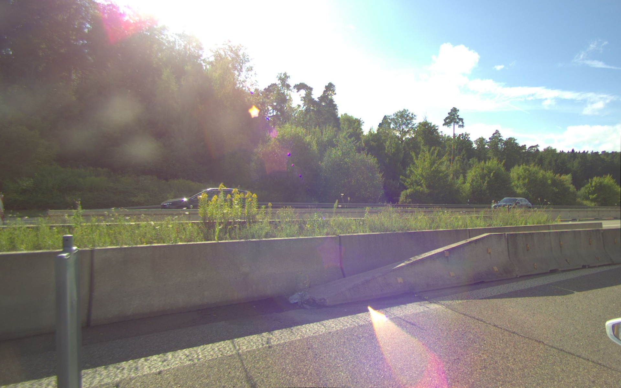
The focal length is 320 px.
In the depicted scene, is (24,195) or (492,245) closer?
(492,245)

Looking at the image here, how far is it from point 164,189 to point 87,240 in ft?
79.3

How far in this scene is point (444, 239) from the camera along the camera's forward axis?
6802 mm

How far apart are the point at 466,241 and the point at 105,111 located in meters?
44.9

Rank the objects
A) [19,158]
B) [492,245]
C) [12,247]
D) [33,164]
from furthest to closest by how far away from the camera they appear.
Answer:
[33,164] > [19,158] > [492,245] > [12,247]

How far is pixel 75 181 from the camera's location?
2297cm

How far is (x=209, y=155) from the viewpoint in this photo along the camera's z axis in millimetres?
42611

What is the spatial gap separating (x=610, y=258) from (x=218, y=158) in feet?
140

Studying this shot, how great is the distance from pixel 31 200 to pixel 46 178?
112 inches

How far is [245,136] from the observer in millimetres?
40395

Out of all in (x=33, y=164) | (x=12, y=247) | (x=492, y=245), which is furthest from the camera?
(x=33, y=164)

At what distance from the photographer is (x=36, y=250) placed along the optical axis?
11.5ft

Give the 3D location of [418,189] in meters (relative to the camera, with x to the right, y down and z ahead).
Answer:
(12.43, -0.76, 37.53)

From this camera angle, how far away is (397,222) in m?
6.34

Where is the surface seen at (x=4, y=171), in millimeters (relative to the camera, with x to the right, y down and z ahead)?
(-22106, -1722, 22792)

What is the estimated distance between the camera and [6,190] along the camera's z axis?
67.5 feet

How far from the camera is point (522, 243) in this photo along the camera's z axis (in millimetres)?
6627

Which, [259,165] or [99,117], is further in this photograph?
[99,117]

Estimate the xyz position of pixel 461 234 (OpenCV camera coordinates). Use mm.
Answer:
(3293, 822, 7050)

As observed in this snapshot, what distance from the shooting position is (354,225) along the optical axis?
6.66 m

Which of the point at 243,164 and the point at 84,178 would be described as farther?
the point at 243,164

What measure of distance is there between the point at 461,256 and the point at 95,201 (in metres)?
23.6

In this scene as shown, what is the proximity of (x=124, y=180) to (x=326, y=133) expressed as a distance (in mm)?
32006
